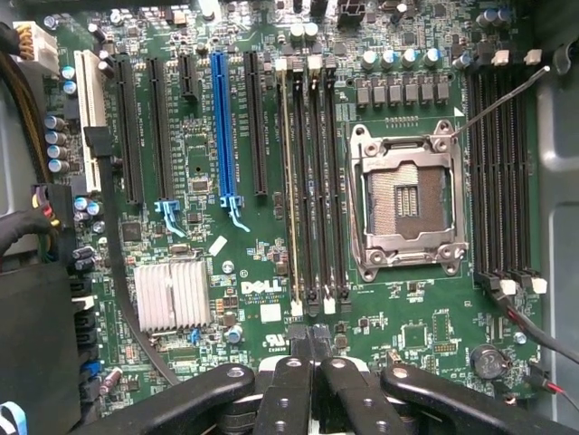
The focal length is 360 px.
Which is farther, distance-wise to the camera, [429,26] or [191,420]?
[429,26]

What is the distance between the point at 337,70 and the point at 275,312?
164mm

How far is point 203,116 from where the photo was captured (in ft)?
0.760

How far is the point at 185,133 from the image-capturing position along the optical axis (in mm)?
232

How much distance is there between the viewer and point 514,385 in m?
0.245

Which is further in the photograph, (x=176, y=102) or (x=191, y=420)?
(x=176, y=102)

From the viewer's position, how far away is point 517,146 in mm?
234

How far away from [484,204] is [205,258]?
189 mm

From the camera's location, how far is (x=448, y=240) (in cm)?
23.4

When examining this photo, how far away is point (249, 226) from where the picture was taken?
9.29 inches

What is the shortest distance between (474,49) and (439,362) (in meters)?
0.211

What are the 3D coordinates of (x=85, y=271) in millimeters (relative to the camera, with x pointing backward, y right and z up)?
(-235, -135, -33)

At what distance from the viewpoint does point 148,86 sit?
0.753 ft

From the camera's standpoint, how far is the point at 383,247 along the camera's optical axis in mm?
232

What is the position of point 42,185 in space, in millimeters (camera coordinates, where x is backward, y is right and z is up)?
(-209, -146, 22)

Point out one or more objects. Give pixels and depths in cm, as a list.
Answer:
- open processor socket (407, 200): 23.4 cm

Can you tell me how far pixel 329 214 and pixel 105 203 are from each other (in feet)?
0.465
